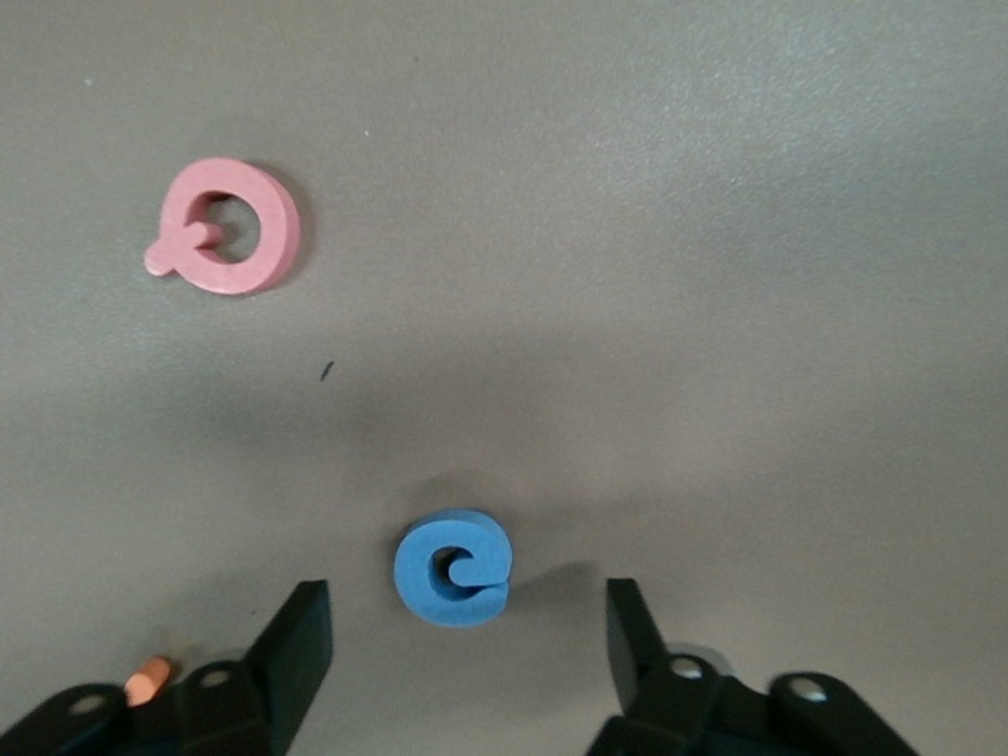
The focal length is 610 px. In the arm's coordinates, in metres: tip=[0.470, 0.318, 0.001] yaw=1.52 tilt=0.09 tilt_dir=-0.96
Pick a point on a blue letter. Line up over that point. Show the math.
Blue letter: pixel (454, 567)
Spot straight below the gripper: (467, 602)
Error right in the image: about -0.003 m
Error up in the image: about 0.010 m
Image right, in the arm's axes = (cos(yaw), sin(yaw)) = (cos(1.52), sin(1.52)) = (0.051, 0.999)
Image up, in the arm's axes = (-sin(yaw), cos(yaw)) = (-0.999, 0.051)
Move = error right * image right + error up * image up = -0.003 * (0.051, 0.999) + 0.010 * (-0.999, 0.051) = (-0.010, -0.002) m
Target = tip + move = (0.470, 0.318) + (-0.010, -0.002) = (0.460, 0.316) m
Distance to move = sqrt((-0.010)^2 + (-0.002)^2) = 0.010 m
Lined up to begin with (within 0.02 m)? 0.010 < 0.02, so yes
